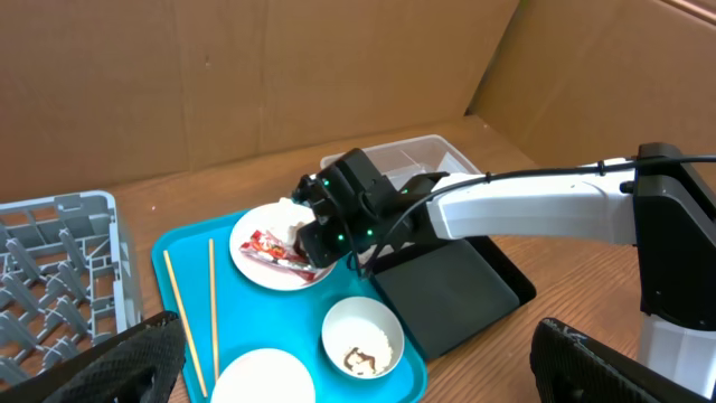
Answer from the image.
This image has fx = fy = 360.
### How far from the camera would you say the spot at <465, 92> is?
1052 millimetres

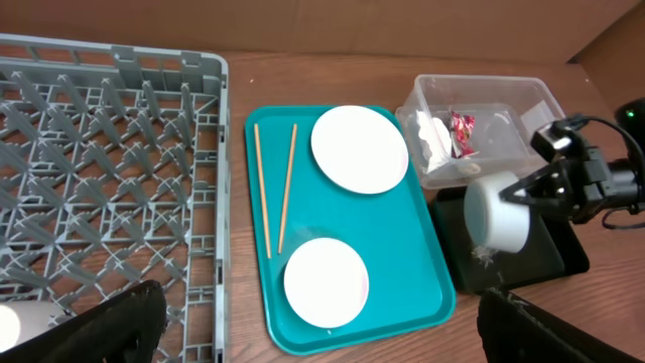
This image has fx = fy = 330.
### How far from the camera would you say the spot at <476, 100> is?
711 millimetres

